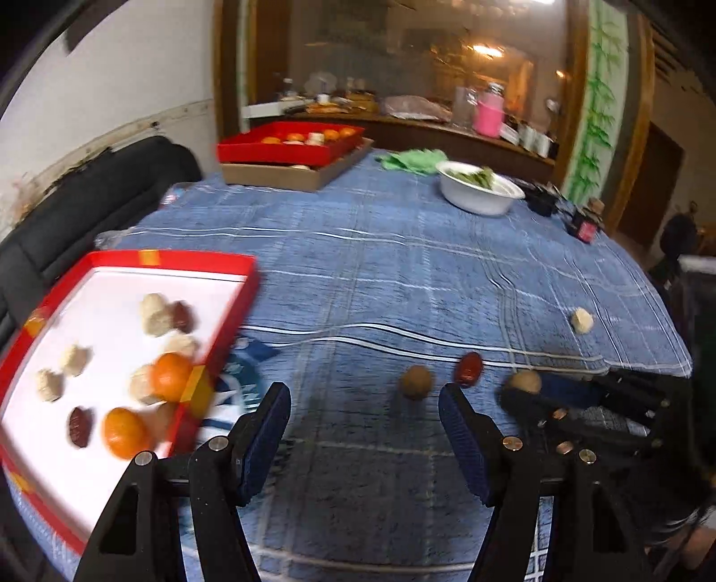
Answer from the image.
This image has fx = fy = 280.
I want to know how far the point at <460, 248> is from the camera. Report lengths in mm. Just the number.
294
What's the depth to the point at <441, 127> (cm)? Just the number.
65
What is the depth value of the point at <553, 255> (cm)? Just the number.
31
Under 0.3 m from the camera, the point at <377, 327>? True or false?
true
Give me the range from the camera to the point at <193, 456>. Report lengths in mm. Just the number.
64
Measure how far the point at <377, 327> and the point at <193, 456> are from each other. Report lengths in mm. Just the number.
148
